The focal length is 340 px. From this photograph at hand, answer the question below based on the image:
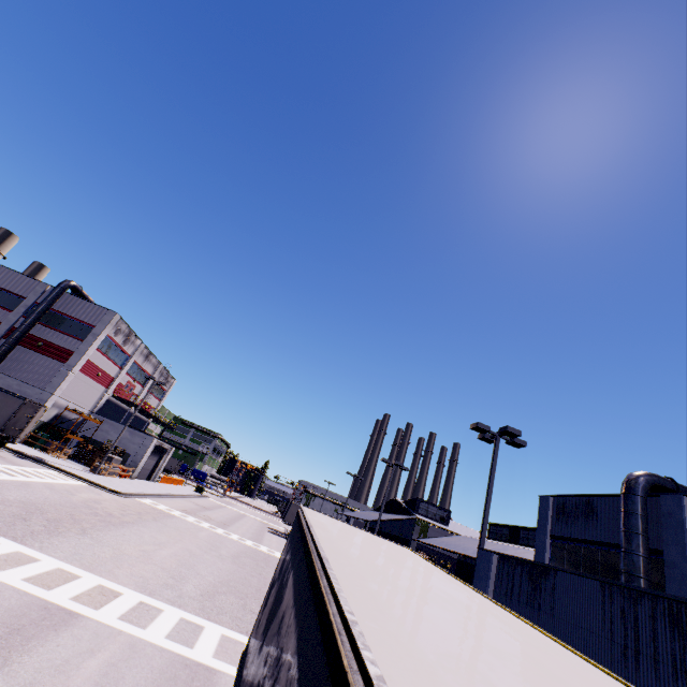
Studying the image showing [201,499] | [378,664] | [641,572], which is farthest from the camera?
[201,499]

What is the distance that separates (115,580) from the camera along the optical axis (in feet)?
38.4

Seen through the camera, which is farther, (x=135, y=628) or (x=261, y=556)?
(x=261, y=556)

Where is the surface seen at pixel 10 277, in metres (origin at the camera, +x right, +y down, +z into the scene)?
(-36.54, -7.24, 37.66)

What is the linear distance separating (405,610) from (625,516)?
1916 centimetres

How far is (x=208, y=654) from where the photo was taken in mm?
9445

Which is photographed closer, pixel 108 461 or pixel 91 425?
pixel 108 461

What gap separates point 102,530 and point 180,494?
31.5 m

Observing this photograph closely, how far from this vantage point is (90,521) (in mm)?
17438

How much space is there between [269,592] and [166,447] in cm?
4665

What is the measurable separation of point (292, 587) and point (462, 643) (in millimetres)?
2344

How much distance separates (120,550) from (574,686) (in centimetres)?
1829

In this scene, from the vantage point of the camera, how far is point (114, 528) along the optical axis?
1783cm

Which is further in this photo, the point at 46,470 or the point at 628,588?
the point at 46,470

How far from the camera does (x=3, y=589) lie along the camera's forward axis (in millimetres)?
8539

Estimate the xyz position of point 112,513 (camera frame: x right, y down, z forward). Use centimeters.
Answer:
(-1404, 1032, 2084)

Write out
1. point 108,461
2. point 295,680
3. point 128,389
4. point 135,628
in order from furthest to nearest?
1. point 128,389
2. point 108,461
3. point 135,628
4. point 295,680

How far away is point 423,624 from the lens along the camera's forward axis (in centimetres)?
217

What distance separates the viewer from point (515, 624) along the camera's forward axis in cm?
360

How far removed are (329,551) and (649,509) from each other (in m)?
19.9

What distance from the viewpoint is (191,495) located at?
50281 mm

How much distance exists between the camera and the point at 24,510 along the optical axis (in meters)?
15.0

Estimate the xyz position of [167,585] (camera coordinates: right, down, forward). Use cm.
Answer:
(-672, 927, 1315)
